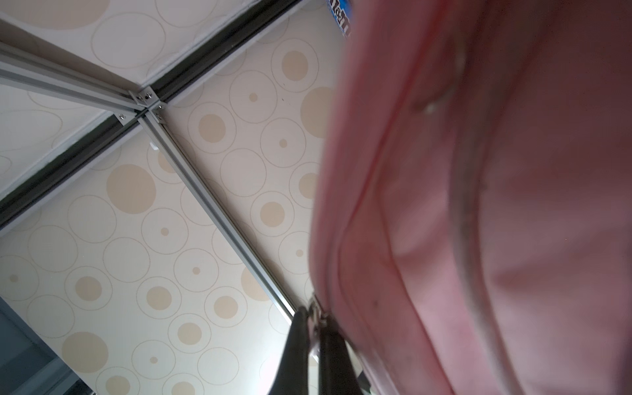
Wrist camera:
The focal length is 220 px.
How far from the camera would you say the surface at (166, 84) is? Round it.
~42 cm
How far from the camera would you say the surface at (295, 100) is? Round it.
~48 cm
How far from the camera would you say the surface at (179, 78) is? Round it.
~42 cm
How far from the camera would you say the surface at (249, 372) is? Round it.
~55 cm
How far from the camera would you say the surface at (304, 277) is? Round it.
~54 cm
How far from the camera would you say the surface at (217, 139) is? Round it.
~47 cm
